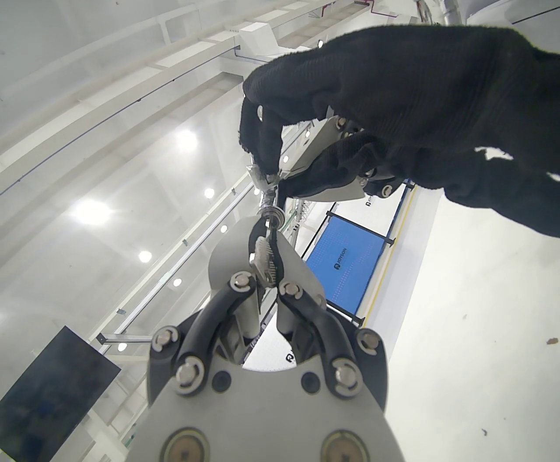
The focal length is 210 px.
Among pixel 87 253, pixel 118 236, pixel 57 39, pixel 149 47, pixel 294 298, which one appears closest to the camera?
pixel 294 298

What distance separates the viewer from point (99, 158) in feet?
8.610

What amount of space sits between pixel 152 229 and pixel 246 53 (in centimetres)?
333.7

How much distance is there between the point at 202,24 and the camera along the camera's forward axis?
283.0 centimetres

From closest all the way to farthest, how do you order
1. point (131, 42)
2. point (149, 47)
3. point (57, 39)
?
1. point (57, 39)
2. point (131, 42)
3. point (149, 47)

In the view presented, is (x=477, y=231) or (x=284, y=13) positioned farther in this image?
(x=284, y=13)

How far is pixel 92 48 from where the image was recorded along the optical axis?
1.989 meters

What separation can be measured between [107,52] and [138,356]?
4.573 metres

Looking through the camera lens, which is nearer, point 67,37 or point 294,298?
point 294,298

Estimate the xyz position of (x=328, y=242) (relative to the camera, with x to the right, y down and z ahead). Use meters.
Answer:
(0.963, 0.121, 3.325)

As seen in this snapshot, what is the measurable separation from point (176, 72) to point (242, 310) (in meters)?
3.453

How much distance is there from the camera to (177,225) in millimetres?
3986

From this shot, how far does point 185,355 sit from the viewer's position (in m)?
0.064

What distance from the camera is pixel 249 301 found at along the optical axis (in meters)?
0.087

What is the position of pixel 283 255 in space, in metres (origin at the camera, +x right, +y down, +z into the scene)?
(0.008, 0.011, 0.108)

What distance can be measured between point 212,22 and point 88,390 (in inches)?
195.34

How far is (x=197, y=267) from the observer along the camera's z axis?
4.554 metres

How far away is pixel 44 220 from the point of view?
2.362 metres

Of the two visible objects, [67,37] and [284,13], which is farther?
[284,13]

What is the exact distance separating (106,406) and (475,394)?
519.6 centimetres

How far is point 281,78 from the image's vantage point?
0.088m

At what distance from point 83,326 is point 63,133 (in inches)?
113.79

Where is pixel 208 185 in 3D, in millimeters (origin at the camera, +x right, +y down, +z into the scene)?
(-1194, -992, 4207)
